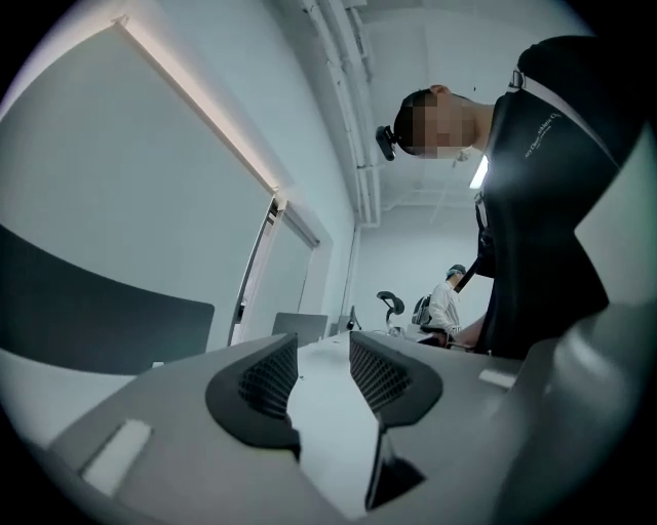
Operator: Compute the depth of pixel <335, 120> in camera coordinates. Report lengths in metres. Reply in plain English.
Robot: 1.27 m, roughly.
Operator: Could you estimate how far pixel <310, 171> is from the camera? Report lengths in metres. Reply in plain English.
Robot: The depth is 1.10 m.
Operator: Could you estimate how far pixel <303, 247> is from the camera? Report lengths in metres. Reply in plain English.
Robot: 1.49 m or so.
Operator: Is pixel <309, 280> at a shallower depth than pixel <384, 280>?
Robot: Yes
